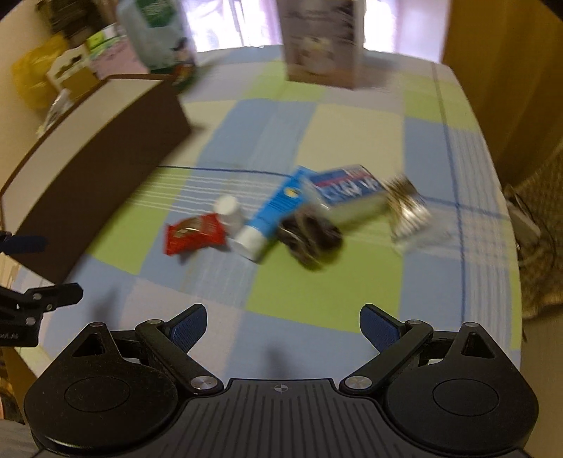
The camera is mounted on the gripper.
**Question:** Estimate the distance that separates the surface at (468, 102) and the surface at (499, 253). (Unit: inches)
**Answer:** 13.7 inches or so.

**Question:** Guess how far the surface at (351, 335) is from the lens. (Unit: inches)
**Answer:** Somewhere near 9.3 inches.

**Question:** Let me check the distance from the surface at (137, 233) to the surface at (148, 85). (Unit: inches)
**Answer:** 10.3 inches

**Question:** Estimate how far from the lens the surface at (468, 102) is. (Unit: inches)
**Answer:** 14.8 inches.

**Question:** the depth at the surface at (148, 85)? (Unit: inches)
**Answer:** It's 13.8 inches away.

